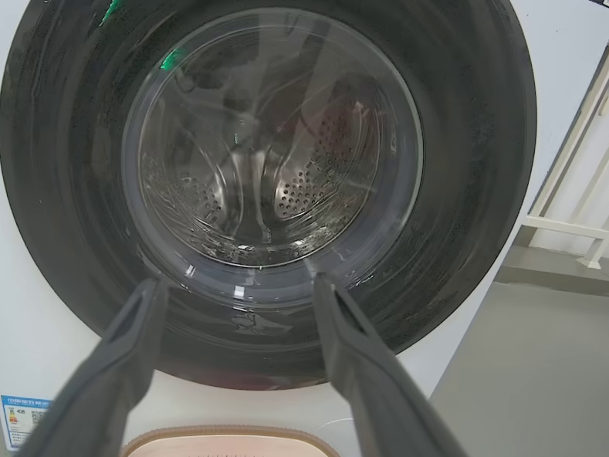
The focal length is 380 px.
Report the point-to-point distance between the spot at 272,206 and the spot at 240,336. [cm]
14.6
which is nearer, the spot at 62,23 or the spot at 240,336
spot at 62,23
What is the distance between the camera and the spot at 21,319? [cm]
37.3
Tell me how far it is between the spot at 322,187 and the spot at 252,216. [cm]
8.2
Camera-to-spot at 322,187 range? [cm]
41.3
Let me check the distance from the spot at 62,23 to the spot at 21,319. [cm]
31.1
